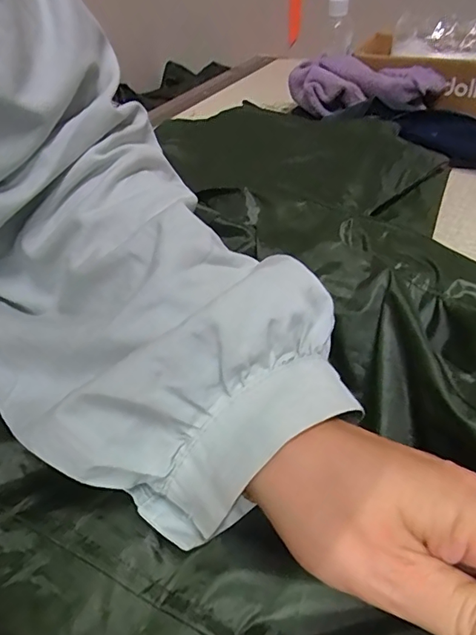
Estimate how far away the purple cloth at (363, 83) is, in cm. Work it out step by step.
Endpoints: (288, 89), (443, 77)
Real size ≈ 16.5 cm
Size in the image = √((443 - 288)² + (89 - 77)²) = 155 px
Focal length ≈ 470 px
Distance = focal length · real size / size in the image = 470 · 16.5 / 155 = 50.0 cm
